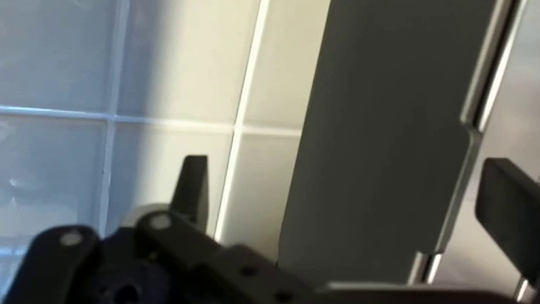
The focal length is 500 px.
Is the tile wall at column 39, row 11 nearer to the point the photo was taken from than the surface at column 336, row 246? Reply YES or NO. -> NO
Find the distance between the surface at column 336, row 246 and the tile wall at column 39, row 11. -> 25.2 cm
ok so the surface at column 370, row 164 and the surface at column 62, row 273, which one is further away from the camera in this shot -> the surface at column 370, row 164
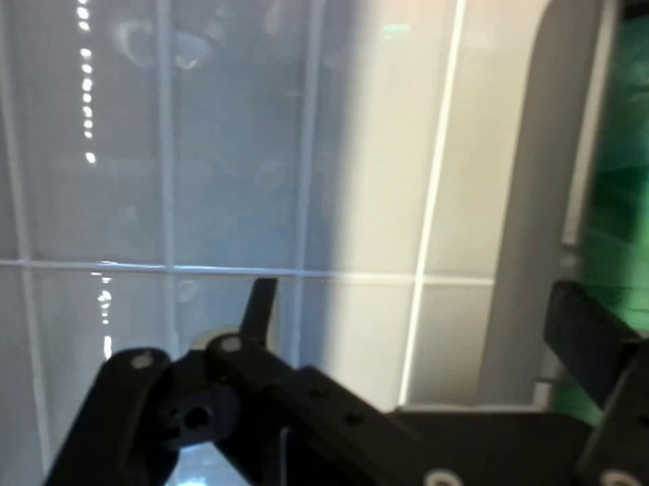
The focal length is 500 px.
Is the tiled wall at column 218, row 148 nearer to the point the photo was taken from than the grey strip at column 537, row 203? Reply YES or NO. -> NO
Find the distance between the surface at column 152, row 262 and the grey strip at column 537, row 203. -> 27.7 cm
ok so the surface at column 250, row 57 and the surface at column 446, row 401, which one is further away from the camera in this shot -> the surface at column 446, row 401
